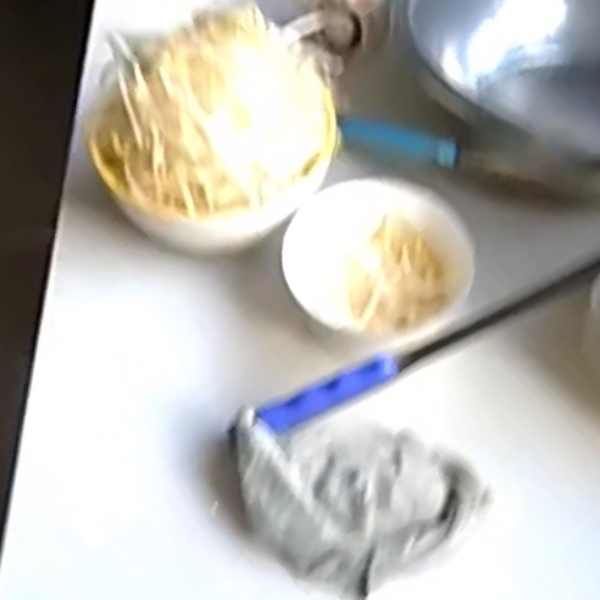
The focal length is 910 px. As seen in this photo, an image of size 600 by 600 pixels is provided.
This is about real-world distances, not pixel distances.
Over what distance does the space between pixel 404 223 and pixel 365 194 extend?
36 mm

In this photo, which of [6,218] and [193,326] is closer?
[193,326]

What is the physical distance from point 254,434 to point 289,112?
22.4 centimetres

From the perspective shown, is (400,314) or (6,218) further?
(6,218)

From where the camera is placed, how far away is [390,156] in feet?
2.289

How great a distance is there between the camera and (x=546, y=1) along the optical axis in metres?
0.788

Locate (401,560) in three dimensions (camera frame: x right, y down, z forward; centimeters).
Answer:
(6.2, 15.7, 53.5)

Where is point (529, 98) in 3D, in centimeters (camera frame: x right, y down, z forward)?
(20.7, -17.8, 84.7)

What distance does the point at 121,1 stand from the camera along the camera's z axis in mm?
906

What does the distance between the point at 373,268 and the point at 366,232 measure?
3.0 centimetres

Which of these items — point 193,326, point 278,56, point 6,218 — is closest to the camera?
point 278,56

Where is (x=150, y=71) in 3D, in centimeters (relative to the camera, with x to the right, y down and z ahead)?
(-9.8, -14.8, 63.4)

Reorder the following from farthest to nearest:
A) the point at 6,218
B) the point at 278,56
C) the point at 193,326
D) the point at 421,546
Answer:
the point at 6,218 → the point at 193,326 → the point at 278,56 → the point at 421,546

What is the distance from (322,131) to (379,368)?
0.602ft

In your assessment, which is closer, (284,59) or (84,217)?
(284,59)

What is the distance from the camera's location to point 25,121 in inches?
78.52

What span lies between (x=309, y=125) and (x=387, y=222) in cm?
9.0

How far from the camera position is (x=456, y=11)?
78.3 cm

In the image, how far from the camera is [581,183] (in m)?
0.616

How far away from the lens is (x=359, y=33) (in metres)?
0.812

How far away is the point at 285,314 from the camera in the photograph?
690mm

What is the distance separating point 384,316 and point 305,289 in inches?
2.32

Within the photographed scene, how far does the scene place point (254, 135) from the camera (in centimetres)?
64.0
